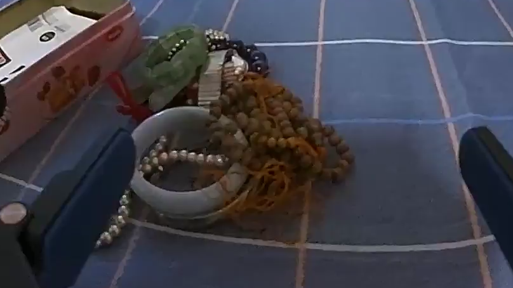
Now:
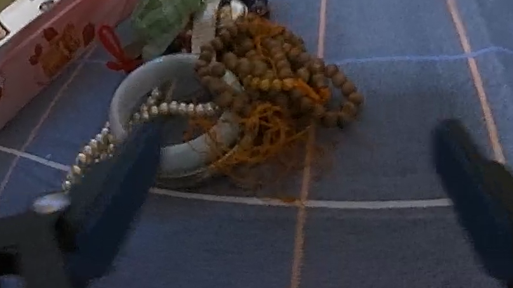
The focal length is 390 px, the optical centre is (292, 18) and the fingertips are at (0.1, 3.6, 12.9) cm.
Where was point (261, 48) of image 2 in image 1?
[265, 107]
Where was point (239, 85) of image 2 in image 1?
[245, 141]
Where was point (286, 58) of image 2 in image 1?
[287, 118]
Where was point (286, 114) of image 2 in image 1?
[289, 168]
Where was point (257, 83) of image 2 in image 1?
[265, 140]
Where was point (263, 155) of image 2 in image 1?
[269, 204]
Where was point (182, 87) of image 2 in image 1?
[189, 136]
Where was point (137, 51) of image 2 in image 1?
[143, 96]
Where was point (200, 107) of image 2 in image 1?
[210, 158]
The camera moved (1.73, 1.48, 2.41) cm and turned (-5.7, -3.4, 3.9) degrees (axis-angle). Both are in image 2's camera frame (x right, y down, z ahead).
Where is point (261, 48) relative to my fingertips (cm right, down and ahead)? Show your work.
In image 1: (265, 107)
Lens distortion: small
Without the rotation = (265, 107) rotated by (5.7, 3.4, -3.9) degrees = (293, 68)
Shift in x = 293 - 261 = 32 px
Pixels from centre = 293 - 292 = 1 px
Depth = (focal length * move right - pixels from centre * move ahead) / shift = (390 * 1.73 - 1 * 2.41) / 32 = (674.7 - 2.41) / 32 = 672.29 / 32 = 21.0 cm
Right of the camera = (x - centre x) * depth / focal length = (261 - 292) * 21.0 / 390 = -1.7 cm
Down from the camera = (y - centre y) * depth / focal length = (48 - 18) * 21.0 / 390 = 1.6 cm
From the fingertips = (right, down, depth) - fingertips = (-1.7, 1.6, 21.0) - (0.1, 3.6, 12.9) = (-1.8, -2.0, 8.1) cm
Between the fingers? no
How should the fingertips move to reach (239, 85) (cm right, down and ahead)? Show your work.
In image 1: (245, 141)
Lens distortion: small
Without the rotation = (245, 141) rotated by (5.7, 3.4, -3.9) degrees = (276, 101)
Shift in x = 276 - 239 = 37 px
Pixels from centre = 276 - 292 = -16 px
Depth = (focal length * move right - pixels from centre * move ahead) / shift = (390 * 1.73 - (-16) * 2.41) / 37 = (674.7 - (-38.56)) / 37 = 713.26 / 37 = 19.3 cm
Right of the camera = (x - centre x) * depth / focal length = (239 - 292) * 19.3 / 390 = -2.6 cm
Down from the camera = (y - centre y) * depth / focal length = (85 - 18) * 19.3 / 390 = 3.3 cm
From the fingertips = (right, down, depth) - fingertips = (-2.6, 3.3, 19.3) - (0.1, 3.6, 12.9) = (-2.7, -0.3, 6.4) cm
Between the fingers? no
